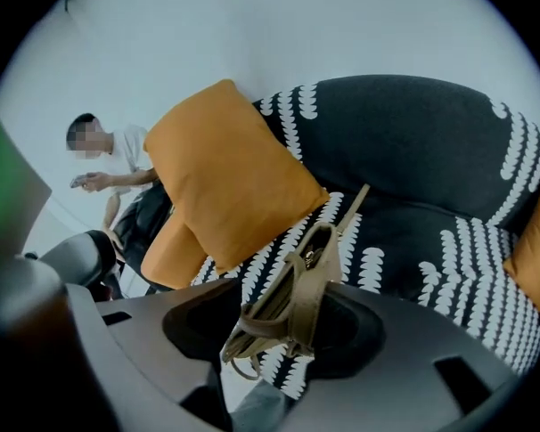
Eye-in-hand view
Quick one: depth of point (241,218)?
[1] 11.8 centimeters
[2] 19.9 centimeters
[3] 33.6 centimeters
[3]
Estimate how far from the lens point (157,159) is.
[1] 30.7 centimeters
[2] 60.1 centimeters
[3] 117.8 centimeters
[1]
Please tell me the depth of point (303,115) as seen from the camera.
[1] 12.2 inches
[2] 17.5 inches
[1]
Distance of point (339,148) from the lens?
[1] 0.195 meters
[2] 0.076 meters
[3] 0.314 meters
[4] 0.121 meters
[3]
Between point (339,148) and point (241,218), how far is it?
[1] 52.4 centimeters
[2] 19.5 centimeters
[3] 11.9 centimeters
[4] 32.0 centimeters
[4]
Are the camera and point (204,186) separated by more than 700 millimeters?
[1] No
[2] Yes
[1]
